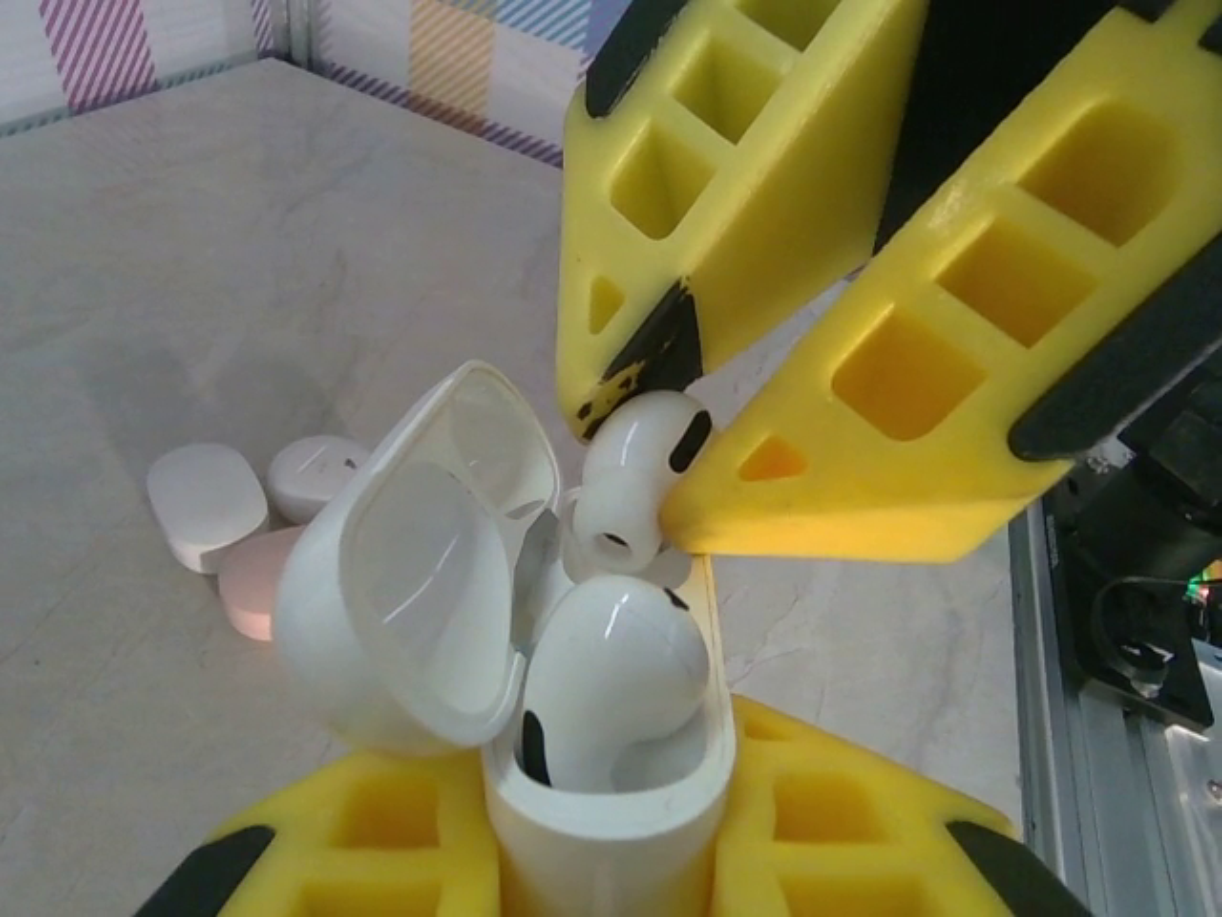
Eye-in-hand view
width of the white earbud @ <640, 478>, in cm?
about 1.0 centimetres

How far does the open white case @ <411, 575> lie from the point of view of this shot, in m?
about 0.061 metres

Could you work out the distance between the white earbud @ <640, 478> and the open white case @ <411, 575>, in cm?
about 2.9 centimetres

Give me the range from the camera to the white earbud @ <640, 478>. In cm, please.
about 8.1 centimetres

